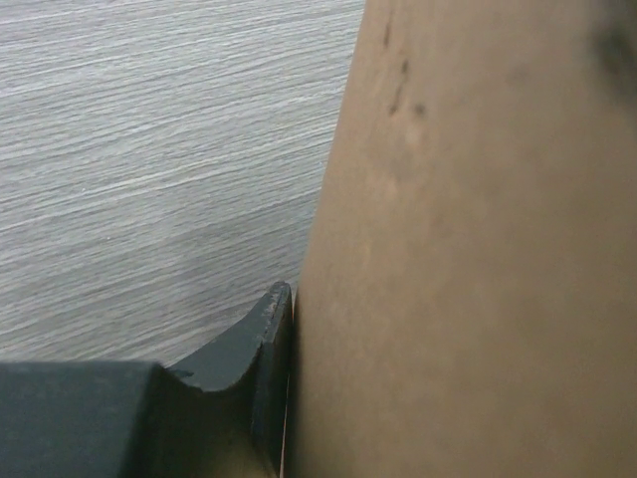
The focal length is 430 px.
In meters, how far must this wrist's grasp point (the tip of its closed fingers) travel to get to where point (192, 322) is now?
0.059

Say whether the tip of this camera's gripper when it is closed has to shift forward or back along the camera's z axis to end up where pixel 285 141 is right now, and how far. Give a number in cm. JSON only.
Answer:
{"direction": "forward", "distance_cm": 6.6}

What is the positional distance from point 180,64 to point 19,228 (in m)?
0.107

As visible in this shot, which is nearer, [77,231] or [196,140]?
[77,231]

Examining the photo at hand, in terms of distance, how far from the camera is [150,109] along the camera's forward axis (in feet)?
0.665

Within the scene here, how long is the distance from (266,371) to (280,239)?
0.122m

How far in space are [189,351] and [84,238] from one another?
0.211ft

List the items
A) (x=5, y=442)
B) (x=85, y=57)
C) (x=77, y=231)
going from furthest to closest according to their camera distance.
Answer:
(x=85, y=57) → (x=77, y=231) → (x=5, y=442)

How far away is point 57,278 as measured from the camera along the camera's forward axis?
17.0 cm

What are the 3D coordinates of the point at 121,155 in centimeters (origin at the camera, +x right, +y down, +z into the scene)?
(-8.8, -3.7, 19.2)

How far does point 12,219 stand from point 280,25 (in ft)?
0.539

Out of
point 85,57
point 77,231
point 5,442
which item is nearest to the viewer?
point 5,442

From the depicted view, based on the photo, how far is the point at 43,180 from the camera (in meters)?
0.180

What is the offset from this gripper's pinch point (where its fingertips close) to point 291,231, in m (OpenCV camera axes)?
(-0.010, -0.022, 0.052)

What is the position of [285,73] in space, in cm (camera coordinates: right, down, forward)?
(-1.8, -8.8, 22.8)

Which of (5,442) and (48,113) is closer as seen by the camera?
(5,442)

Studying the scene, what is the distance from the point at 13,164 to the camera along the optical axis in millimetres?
180

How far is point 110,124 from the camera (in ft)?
0.641

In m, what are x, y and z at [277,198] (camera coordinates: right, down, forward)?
(-0.020, -0.019, 0.205)

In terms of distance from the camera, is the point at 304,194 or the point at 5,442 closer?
the point at 5,442

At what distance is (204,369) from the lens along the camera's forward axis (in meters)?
0.076

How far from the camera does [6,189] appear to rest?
17.6 cm

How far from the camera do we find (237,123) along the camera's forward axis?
0.212 metres

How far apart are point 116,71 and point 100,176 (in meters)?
0.056

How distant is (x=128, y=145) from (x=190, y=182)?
0.106 feet

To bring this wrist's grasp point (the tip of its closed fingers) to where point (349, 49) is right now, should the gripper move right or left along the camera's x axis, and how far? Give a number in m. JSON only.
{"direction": "right", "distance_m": 0.021}

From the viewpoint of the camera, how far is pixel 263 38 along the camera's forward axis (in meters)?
0.232
